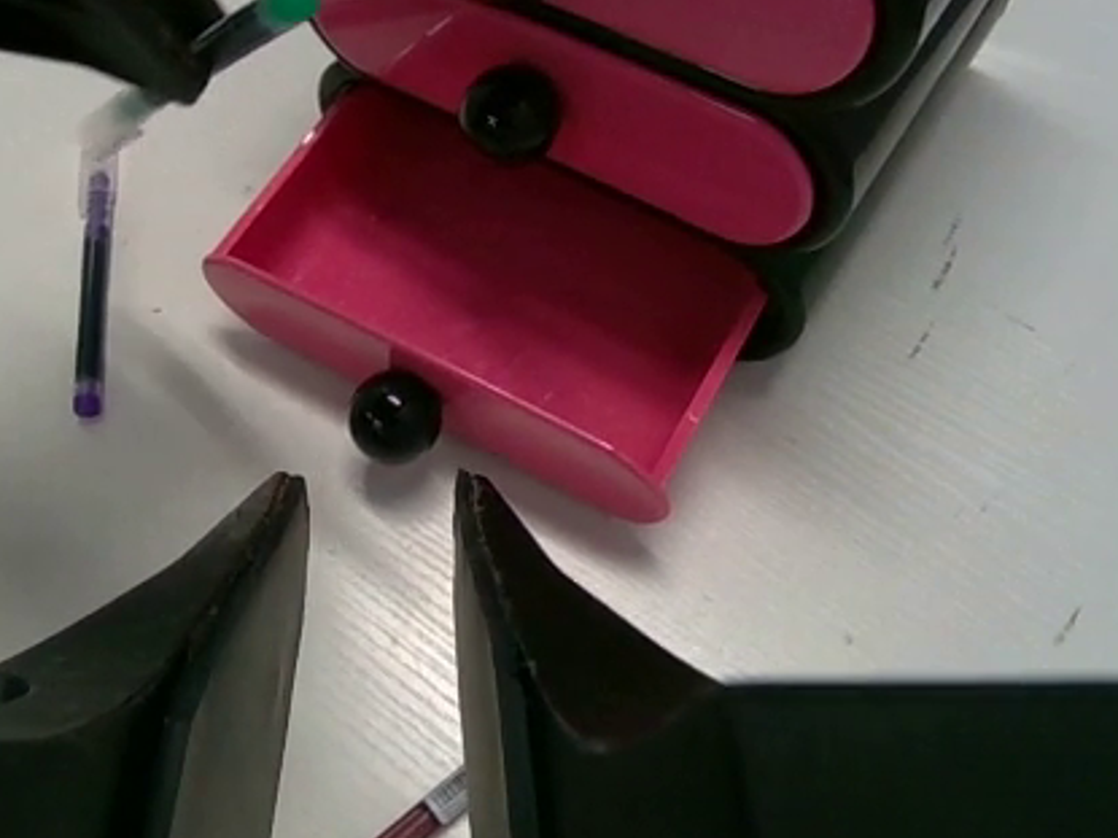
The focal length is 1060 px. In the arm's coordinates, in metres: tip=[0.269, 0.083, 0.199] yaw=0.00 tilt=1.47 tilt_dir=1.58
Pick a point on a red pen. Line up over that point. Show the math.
Red pen: at (443, 804)
Spot straight below the gripper: (445, 796)
Gap right in the picture ≈ -0.001 m
Gap up in the picture ≈ -0.003 m
Picture right, in the arm's axes = (cos(yaw), sin(yaw)) = (cos(0.00), sin(0.00)) = (1.000, 0.000)
Picture up, in the arm's axes = (-sin(yaw), cos(yaw)) = (0.000, 1.000)
Move = gap right × picture right + gap up × picture up = -0.001 × (1.000, 0.000) + (-0.003) × (0.000, 1.000) = (-0.001, -0.003) m
Target = tip + move = (0.269, 0.083) + (-0.001, -0.003) = (0.268, 0.080) m
Length of the move = √((-0.001)² + (-0.003)²) = 0.003 m
Lined up to begin with (within 0.02 m)? 0.003 < 0.02, so yes
